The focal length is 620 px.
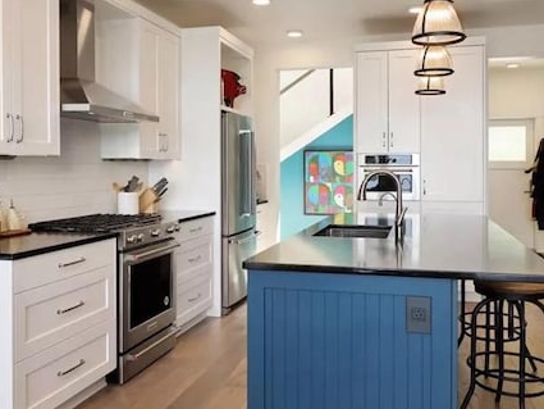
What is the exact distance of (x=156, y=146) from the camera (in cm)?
481

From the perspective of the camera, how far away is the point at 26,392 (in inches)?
107

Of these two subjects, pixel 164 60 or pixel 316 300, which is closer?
pixel 316 300

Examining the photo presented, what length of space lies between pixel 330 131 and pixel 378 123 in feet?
10.1

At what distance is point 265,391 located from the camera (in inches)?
91.5

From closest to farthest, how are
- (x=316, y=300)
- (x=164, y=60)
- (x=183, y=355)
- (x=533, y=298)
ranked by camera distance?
(x=316, y=300)
(x=533, y=298)
(x=183, y=355)
(x=164, y=60)

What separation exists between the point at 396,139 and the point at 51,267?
3832 millimetres

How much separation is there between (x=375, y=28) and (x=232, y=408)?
13.8 ft

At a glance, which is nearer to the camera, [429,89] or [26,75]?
[26,75]

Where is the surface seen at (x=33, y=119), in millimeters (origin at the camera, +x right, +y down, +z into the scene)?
(-1271, -450, 3322)

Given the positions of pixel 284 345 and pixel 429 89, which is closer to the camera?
pixel 284 345

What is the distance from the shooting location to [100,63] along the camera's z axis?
4.53 metres

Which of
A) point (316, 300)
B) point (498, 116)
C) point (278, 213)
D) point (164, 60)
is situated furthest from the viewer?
point (498, 116)

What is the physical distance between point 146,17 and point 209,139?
110 centimetres

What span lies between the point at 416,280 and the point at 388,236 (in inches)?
42.6

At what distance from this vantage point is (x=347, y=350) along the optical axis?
2.24 metres

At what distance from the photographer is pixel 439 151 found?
5793 mm

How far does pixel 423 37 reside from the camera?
2910 millimetres

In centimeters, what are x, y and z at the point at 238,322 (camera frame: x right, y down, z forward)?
(-27, 97, 507)

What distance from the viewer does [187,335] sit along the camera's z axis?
15.4 feet

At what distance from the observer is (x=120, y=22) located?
14.6ft

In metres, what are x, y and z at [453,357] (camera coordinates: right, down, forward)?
(0.63, 0.53, 2.12)

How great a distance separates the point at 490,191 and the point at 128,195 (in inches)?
247
